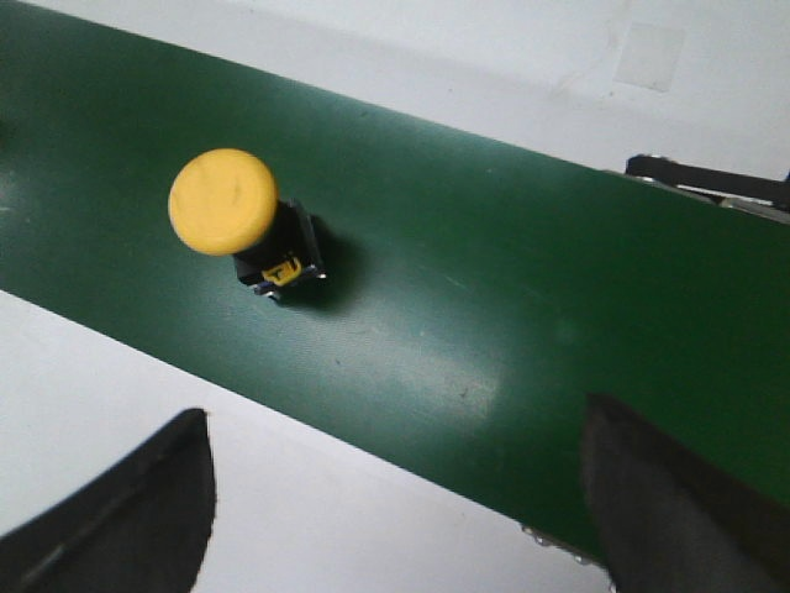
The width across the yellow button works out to 3.5 cm.
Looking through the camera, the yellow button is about 19.4 cm away.
